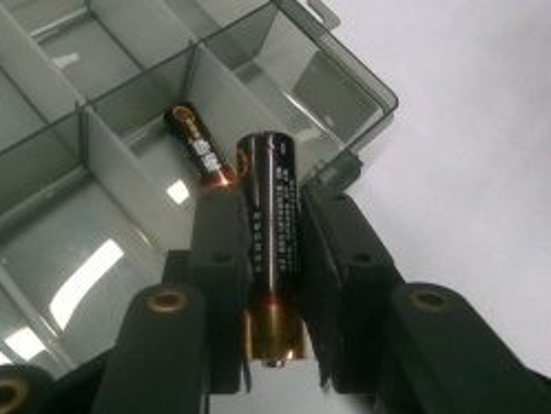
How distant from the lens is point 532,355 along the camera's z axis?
21.8cm

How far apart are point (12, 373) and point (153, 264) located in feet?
0.378

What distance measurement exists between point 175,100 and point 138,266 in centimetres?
6.9

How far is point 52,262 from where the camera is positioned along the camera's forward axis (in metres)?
0.160

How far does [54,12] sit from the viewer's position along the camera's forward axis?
197 millimetres

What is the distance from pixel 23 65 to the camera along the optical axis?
0.159 m

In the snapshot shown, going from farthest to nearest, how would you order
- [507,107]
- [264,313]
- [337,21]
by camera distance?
[507,107], [337,21], [264,313]

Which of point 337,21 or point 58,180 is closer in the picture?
point 58,180

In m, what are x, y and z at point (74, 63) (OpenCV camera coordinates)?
(-0.085, -0.060, 0.192)

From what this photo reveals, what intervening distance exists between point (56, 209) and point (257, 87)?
0.345 ft

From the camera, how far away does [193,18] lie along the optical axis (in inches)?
8.81

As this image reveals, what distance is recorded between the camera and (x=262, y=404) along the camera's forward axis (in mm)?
169

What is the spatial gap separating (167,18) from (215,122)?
4.3cm

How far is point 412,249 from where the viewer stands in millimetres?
217

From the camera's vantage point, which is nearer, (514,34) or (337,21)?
(337,21)

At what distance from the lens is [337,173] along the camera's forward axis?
0.569 feet

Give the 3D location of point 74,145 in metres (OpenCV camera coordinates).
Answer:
(-0.069, -0.021, 0.156)

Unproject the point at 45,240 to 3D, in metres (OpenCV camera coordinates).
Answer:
(-0.081, 0.012, 0.161)

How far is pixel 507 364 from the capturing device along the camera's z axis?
0.059 metres

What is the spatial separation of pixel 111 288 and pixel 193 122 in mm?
70

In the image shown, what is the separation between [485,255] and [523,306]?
0.027 meters

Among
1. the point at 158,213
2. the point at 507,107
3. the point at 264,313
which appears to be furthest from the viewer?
the point at 507,107

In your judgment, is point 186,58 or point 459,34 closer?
point 186,58
